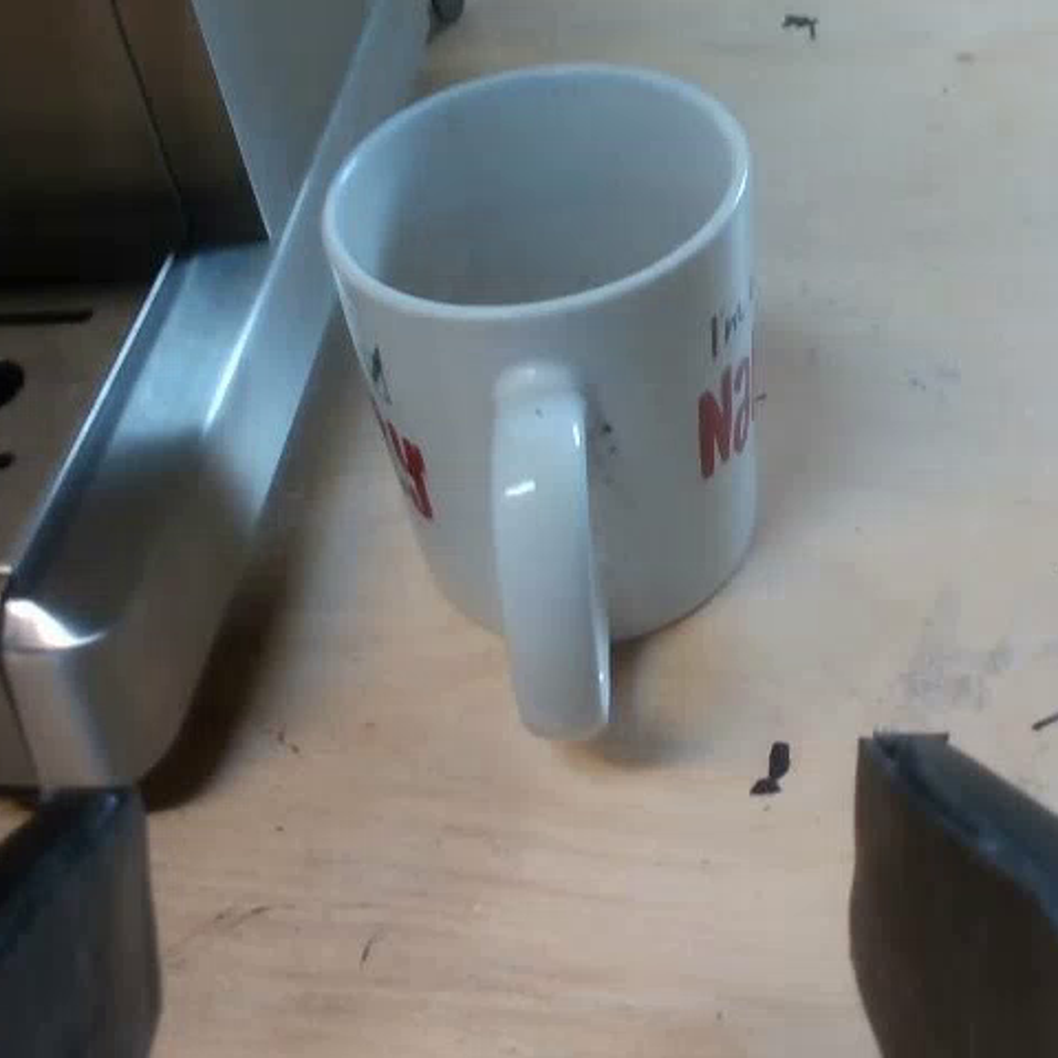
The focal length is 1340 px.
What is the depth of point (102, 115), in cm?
31.4
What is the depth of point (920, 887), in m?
0.10
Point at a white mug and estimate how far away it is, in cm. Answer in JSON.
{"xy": [538, 232], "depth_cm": 29.8}
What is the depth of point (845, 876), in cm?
25.2
